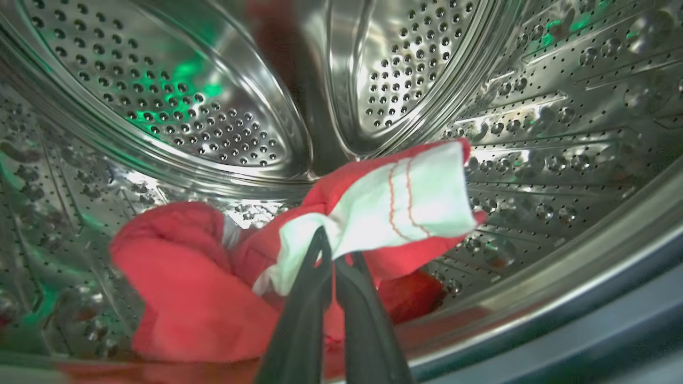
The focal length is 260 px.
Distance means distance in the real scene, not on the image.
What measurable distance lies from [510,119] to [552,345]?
0.712 feet

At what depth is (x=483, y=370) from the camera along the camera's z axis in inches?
4.59

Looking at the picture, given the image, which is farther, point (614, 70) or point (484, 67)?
point (484, 67)

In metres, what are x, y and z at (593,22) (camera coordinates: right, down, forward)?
(0.201, -0.129, 0.194)

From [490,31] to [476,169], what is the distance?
0.465ft

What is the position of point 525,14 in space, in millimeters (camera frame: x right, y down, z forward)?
(179, -164, 243)

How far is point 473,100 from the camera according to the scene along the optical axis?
296 mm

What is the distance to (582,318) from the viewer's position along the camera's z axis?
0.104 meters

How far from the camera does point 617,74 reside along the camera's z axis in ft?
0.597

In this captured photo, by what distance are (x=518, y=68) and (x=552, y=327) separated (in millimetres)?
248

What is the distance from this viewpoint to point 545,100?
232mm

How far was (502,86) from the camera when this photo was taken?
0.270 meters

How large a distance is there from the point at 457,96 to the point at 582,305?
25.4 centimetres

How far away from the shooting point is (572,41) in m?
0.211

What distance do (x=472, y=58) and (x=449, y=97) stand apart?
4.6cm

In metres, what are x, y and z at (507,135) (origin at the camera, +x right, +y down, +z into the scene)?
(0.167, -0.050, 0.258)

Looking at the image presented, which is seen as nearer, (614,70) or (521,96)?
(614,70)

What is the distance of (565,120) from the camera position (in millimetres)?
214

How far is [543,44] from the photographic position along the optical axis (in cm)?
23.4

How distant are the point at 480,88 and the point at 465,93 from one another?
0.052ft
